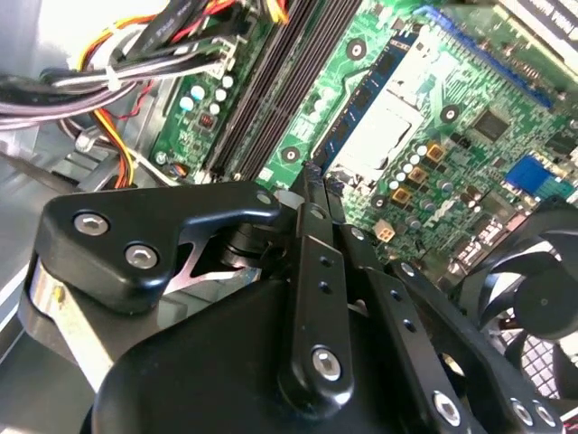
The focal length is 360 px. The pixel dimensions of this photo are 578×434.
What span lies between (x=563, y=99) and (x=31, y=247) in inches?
10.06

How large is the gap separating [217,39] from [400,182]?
0.15m

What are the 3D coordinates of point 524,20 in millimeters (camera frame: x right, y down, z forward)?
(92, -75, 137)

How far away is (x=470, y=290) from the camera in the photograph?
22.9 cm

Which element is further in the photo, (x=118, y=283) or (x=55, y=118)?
(x=55, y=118)

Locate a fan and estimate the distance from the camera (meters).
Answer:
[542,289], 0.189 meters

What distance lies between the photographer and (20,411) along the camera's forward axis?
17.4cm

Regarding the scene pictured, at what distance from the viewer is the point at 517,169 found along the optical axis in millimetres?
246

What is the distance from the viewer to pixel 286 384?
6.1 cm

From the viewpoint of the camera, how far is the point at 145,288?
0.07 m

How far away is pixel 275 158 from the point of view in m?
0.24

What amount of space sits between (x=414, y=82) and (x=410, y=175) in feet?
0.20

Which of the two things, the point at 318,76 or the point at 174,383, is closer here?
the point at 174,383

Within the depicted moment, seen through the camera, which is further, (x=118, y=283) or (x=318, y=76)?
(x=318, y=76)

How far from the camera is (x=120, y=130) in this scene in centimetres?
22.5

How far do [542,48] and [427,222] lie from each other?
147 millimetres

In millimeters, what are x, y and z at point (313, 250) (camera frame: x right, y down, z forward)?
(7, 9, 95)

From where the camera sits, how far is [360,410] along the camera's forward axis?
6.5 cm
